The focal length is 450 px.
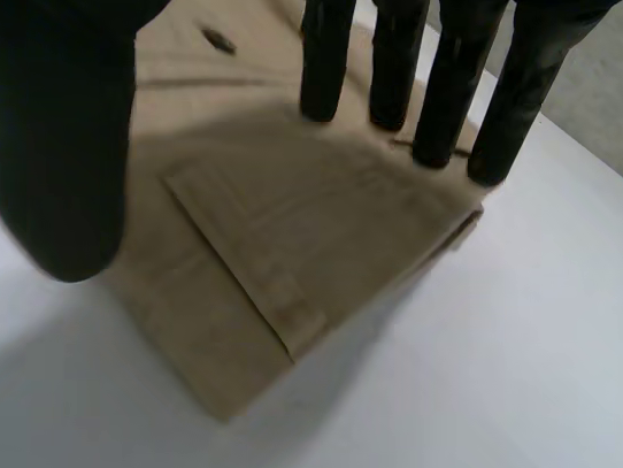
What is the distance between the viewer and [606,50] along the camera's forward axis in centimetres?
53.7

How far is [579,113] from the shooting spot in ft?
1.857

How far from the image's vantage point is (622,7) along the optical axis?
1.707 ft

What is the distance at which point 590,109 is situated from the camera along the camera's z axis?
0.559 metres

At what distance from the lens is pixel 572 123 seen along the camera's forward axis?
57.3 centimetres

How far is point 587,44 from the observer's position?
0.545 m
